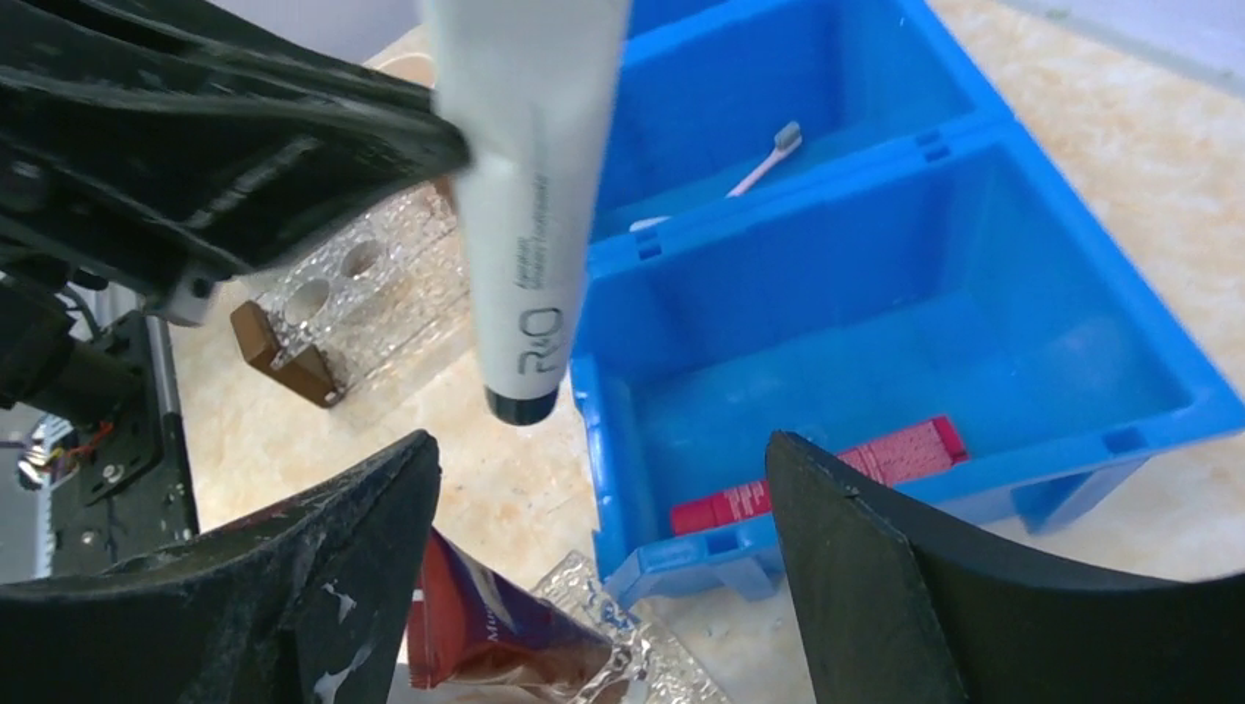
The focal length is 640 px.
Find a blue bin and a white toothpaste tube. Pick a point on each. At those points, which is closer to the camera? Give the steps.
Blue bin: pixel (893, 297), depth ≈ 35.9 cm
White toothpaste tube: pixel (529, 52), depth ≈ 13.6 cm
Compare the depths: 13.6 < 35.9
Closer to the camera: white toothpaste tube
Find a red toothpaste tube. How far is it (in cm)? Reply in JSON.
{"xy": [913, 453], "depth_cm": 31.3}
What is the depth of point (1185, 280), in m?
0.329
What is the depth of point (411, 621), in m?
0.176
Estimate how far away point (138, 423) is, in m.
0.522
